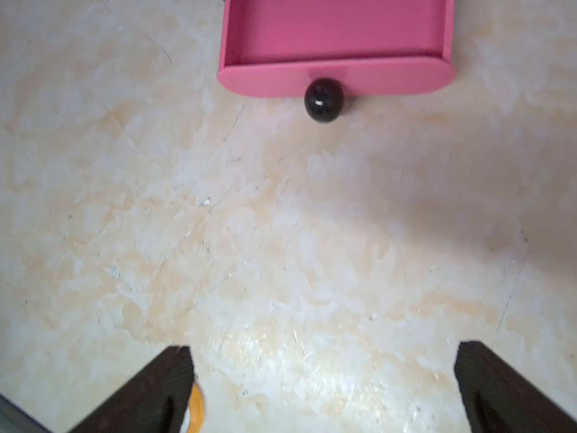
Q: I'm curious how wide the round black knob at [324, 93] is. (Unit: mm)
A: 30mm
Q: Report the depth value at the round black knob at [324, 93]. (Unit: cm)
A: 21.7cm
